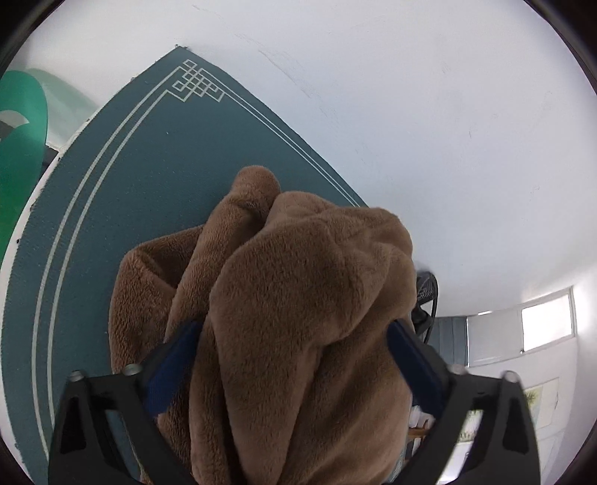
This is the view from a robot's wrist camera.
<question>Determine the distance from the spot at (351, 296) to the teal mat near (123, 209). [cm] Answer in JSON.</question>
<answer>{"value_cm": 15.1}</answer>
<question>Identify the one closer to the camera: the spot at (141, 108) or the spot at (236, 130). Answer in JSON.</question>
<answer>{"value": "spot at (141, 108)"}</answer>
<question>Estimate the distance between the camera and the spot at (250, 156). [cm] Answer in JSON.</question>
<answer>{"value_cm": 23.7}</answer>
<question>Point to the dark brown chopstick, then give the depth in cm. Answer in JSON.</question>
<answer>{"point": null, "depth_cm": null}</answer>
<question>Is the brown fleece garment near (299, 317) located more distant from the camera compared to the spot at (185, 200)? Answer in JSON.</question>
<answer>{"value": false}</answer>
